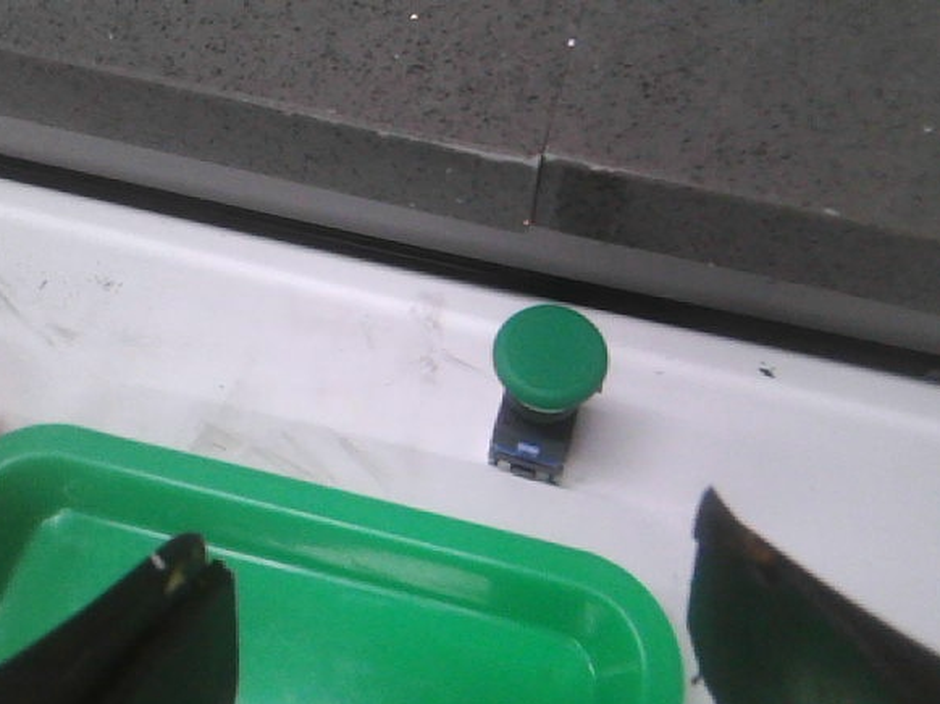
<question>What's the sideways correction so the jaws line up with the green button at pixel column 549, row 383? Use centimeters.</question>
<answer>3.1 to the right</answer>
